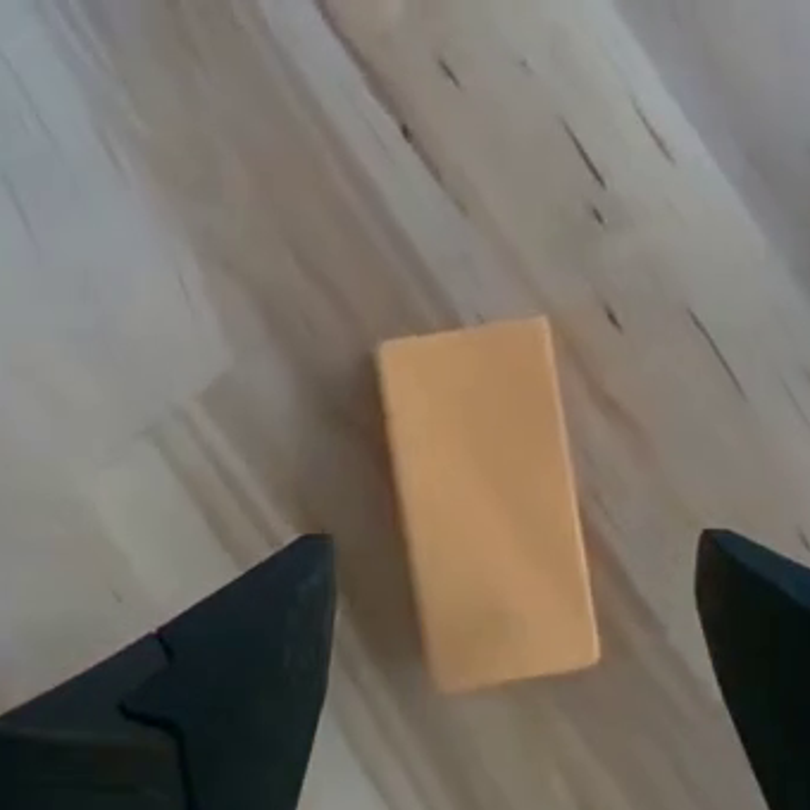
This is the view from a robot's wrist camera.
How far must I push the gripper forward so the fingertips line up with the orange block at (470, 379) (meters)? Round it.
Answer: 0.03 meters
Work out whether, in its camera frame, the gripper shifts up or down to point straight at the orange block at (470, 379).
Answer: up
